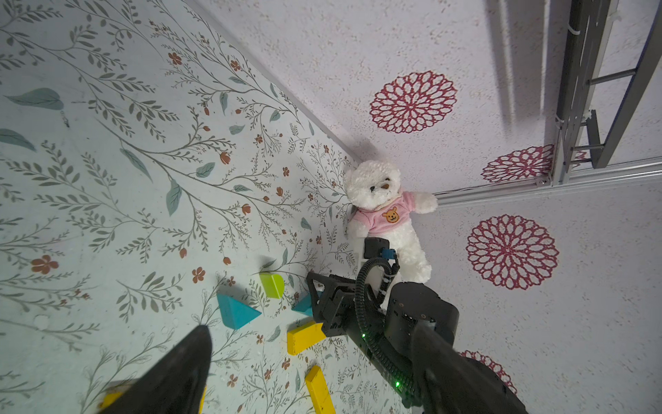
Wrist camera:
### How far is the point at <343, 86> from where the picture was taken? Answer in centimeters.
about 47.2 cm

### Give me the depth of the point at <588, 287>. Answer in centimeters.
about 58.3 cm

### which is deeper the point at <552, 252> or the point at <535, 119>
the point at <552, 252>

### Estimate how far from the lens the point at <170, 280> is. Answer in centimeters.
about 26.0 cm

